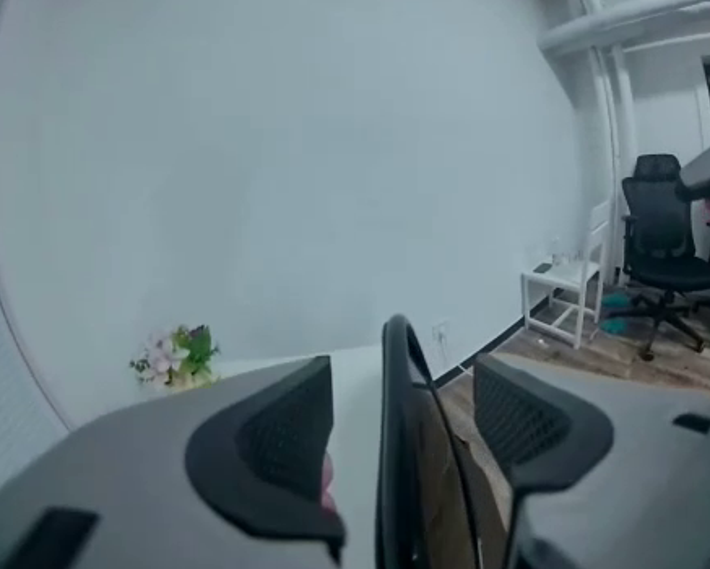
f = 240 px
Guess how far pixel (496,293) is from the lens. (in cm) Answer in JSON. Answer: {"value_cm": 130.5}
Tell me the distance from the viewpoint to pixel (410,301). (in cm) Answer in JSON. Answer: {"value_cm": 109.1}
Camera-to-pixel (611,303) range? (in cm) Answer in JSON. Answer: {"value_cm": 124.6}
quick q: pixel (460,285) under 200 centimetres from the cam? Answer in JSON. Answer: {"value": true}
